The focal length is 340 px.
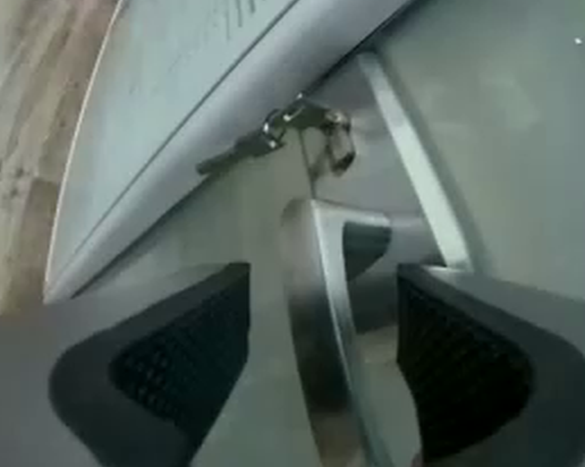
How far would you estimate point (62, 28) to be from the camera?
108.4 cm

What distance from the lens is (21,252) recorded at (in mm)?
1031

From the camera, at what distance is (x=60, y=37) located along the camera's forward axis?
1081mm

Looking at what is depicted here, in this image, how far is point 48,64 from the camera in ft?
3.477

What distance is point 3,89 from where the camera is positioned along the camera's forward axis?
0.954 meters

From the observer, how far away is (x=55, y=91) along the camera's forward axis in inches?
42.82

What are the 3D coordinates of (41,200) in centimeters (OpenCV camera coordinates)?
(-87.0, -5.5, 108.0)

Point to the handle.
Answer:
(329, 381)

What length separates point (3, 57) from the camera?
0.941 metres

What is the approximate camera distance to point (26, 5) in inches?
38.25
